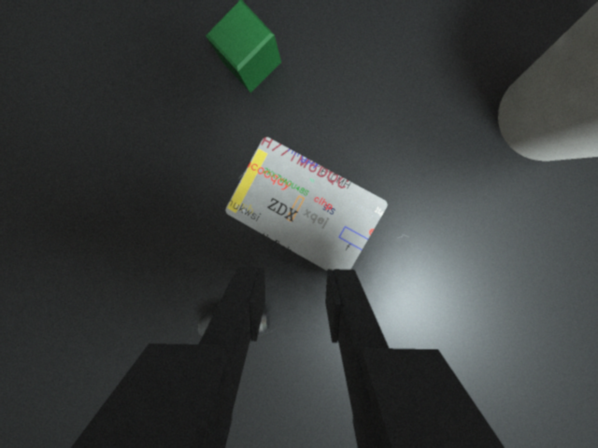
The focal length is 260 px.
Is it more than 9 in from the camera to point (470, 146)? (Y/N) N.
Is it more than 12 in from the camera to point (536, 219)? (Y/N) N.
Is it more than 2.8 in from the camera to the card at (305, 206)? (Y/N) Y.
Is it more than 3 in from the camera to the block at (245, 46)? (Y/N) Y.
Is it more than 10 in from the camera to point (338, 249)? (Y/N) N.
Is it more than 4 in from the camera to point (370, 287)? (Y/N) Y.
